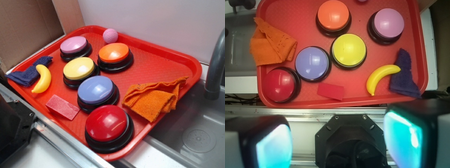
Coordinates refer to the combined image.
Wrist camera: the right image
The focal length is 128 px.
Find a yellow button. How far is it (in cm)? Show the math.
Location: (349, 49)
Endpoints: (331, 51), (366, 51)
Apparent size = 366 − 331 = 35 px
Actual size ≈ 7.8 cm
Depth = focal length × actual size / apparent size = 128 × 7.8 / 35 = 28.5 cm
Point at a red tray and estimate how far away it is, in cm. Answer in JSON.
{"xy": [298, 15], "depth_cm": 32.4}
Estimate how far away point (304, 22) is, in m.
0.323
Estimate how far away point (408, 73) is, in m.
0.299
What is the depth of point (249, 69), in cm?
31.2
